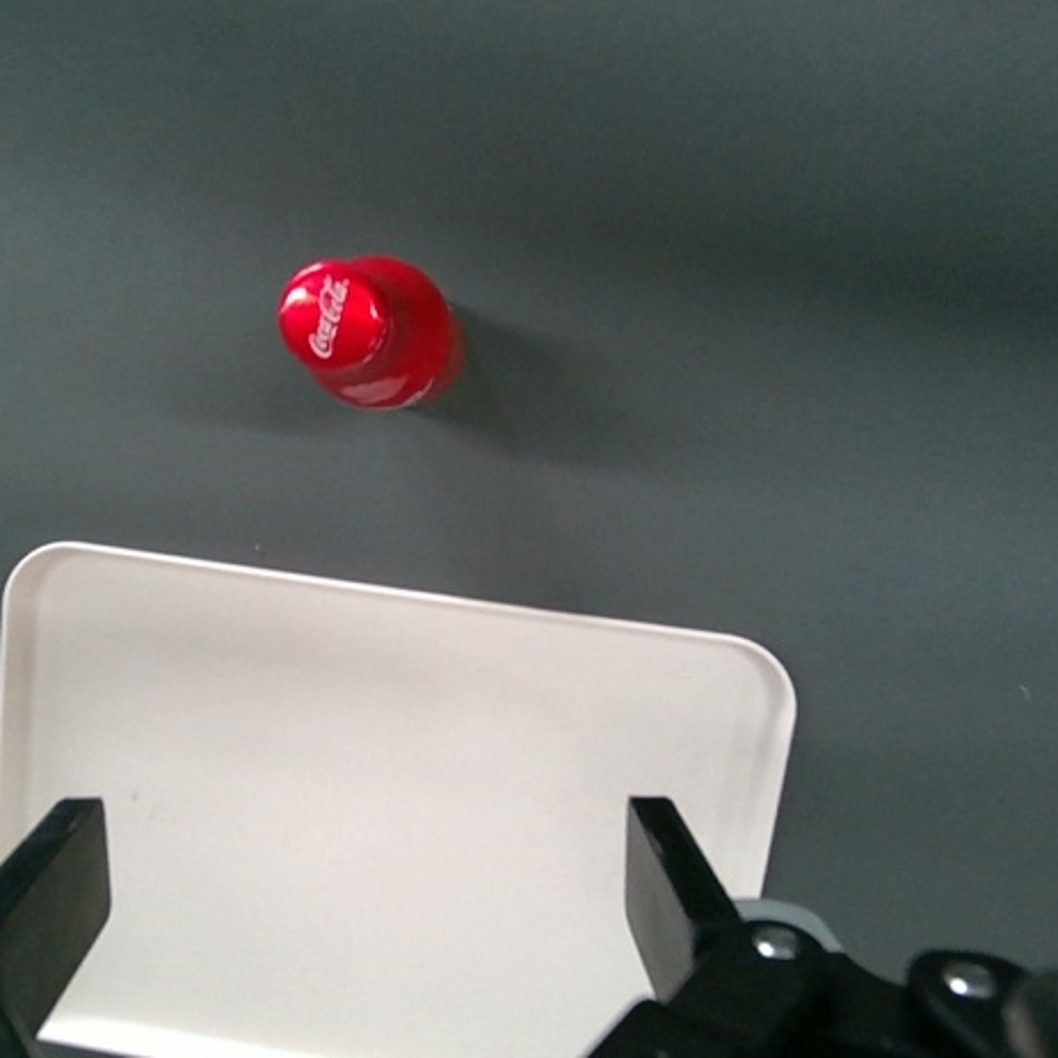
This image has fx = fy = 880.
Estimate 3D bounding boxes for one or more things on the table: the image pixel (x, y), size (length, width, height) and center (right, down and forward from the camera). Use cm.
1. red Coca-Cola bottle: [375, 332]; [4.3, 4.0, 18.6]; [-4.5, -6.6, 31.1] cm

